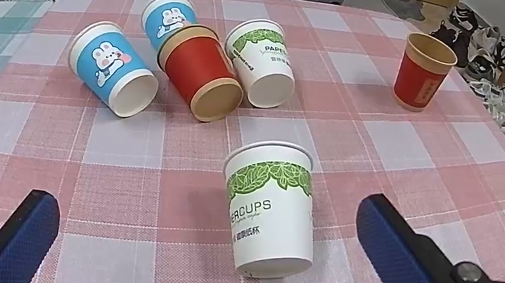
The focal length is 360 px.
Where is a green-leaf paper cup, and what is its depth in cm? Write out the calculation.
Location: (267, 175)
Edges: (229, 210), (311, 209)
Span in the image = √((311 − 229)² + (210 − 209)²) = 82 px
Actual span ≈ 5.8 cm
Distance = focal length × actual span / span in the image = 360 × 5.8 / 82 = 25.5 cm
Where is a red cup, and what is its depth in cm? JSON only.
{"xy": [428, 60], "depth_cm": 37.8}
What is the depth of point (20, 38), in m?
0.644
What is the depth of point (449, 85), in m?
0.498
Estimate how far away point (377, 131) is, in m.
0.392
